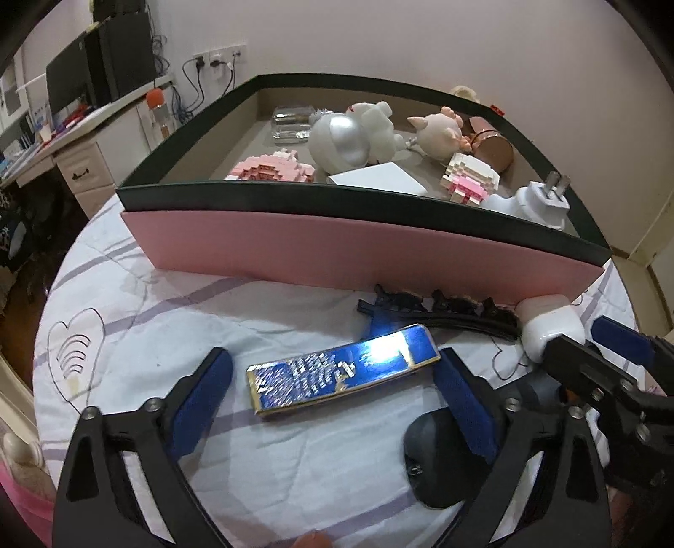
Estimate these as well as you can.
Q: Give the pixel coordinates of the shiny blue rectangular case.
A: 343,371
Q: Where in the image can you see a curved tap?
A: I can't tell, because I don't see any curved tap.
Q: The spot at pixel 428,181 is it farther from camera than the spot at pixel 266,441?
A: yes
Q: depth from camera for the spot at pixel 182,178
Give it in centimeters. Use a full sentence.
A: Relative to the camera, the spot at pixel 182,178 sits at a depth of 14.3cm.
